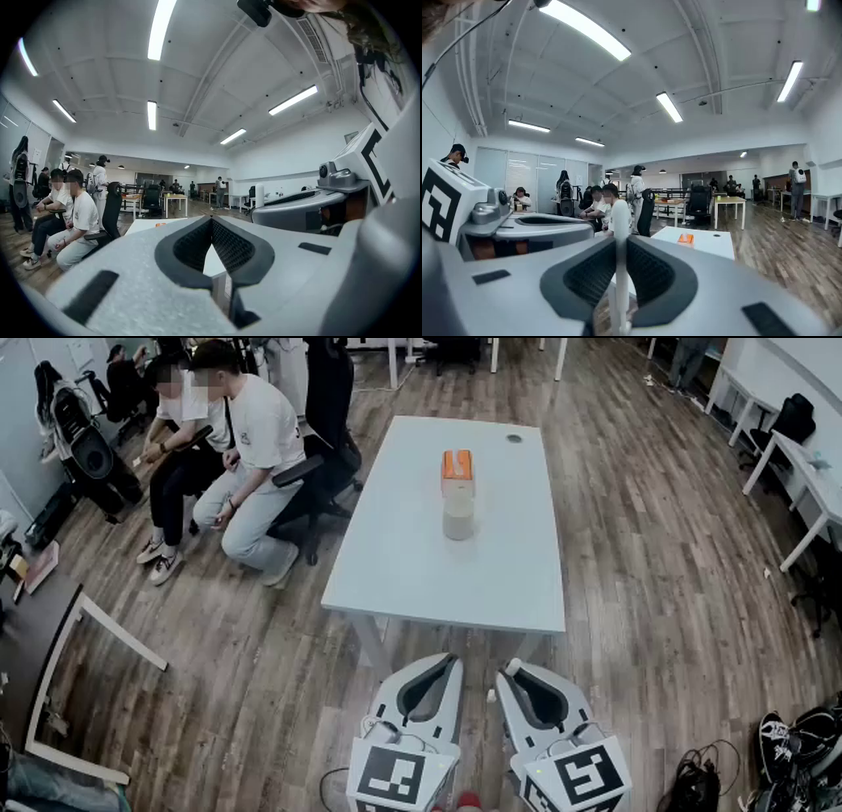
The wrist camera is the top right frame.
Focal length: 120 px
The depth of the orange box seen at column 685, row 239 is 65 cm.
Pixel column 567, row 164 sits 455 cm from the camera.
Of pixel column 702, row 183 and pixel column 527, row 193, the shallower in depth is pixel column 527, row 193.
The distance from the camera to pixel column 524, row 198 is 248 cm.
Comparing pixel column 726, row 158 and pixel column 570, row 197, the more distant object is pixel column 726, row 158.
Pixel column 630, row 85 lies at roughly 286 cm from the camera.
The real-world distance between pixel column 567, row 164 and pixel column 726, row 158 is approximately 708 cm.
